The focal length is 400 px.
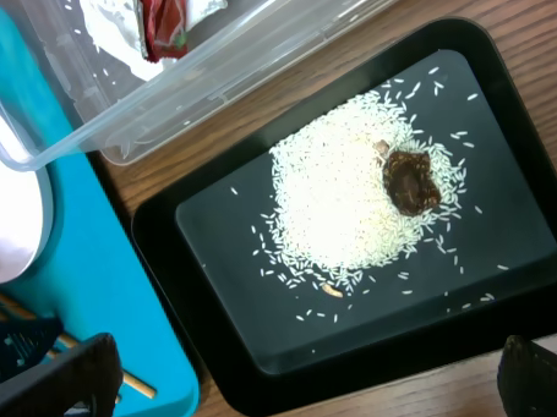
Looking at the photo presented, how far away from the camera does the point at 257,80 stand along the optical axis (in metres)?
0.280

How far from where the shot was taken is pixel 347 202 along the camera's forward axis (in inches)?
10.95

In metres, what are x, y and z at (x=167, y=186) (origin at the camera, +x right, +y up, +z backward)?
(-0.085, 0.017, -0.312)

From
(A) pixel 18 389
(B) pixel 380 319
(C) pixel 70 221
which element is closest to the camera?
(A) pixel 18 389

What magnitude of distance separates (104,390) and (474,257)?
0.778 feet

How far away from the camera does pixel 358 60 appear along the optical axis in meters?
0.257

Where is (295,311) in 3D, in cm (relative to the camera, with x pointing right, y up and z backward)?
(1.4, -8.2, -31.6)

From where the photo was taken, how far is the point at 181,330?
0.364m

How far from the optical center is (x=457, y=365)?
10.76 inches

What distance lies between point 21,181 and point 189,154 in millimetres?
180

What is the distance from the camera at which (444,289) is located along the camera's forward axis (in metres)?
0.269

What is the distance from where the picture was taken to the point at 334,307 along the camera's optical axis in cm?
30.2

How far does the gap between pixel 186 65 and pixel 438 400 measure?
285 mm

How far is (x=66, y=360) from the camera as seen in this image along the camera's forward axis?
8.0 centimetres

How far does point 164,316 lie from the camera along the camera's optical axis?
14.09 inches

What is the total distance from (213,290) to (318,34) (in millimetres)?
215

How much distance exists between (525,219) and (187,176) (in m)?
0.237

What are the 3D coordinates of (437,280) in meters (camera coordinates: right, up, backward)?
(0.111, -0.050, -0.269)

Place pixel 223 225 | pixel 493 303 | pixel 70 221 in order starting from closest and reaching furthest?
1. pixel 493 303
2. pixel 223 225
3. pixel 70 221

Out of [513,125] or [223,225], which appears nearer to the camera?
[513,125]

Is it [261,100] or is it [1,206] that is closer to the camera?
[261,100]

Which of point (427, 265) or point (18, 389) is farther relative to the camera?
point (427, 265)

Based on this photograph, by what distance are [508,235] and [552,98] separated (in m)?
0.087
